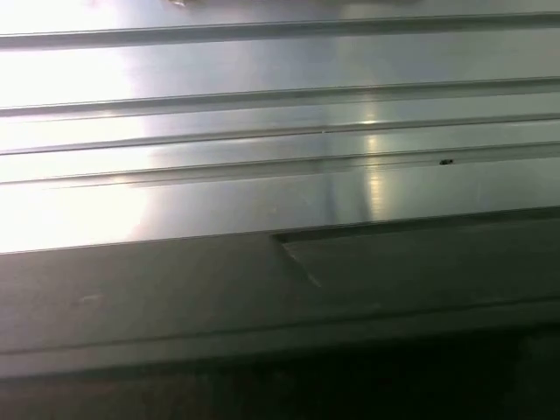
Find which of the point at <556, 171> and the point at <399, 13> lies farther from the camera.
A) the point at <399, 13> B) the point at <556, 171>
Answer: B
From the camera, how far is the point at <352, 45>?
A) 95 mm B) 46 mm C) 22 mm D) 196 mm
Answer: D
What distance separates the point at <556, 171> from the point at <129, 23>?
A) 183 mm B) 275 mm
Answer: B
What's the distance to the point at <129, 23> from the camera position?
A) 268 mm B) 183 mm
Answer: B
